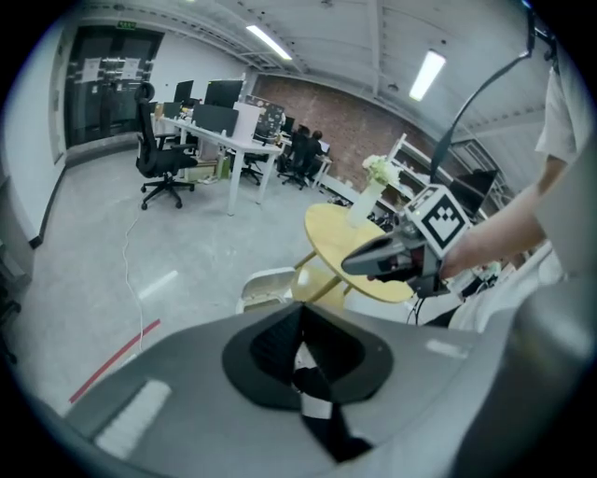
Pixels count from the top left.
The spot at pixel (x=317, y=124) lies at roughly 3.2 m from the camera.
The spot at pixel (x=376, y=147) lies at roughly 2.9 m from the camera.
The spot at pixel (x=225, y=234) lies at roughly 1.2 m from the camera.
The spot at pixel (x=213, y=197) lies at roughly 1.6 m from the camera.
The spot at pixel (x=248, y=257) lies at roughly 1.2 m from the camera.
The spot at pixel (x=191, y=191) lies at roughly 1.5 m from the camera.
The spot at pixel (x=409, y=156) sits 2.6 m from the camera.
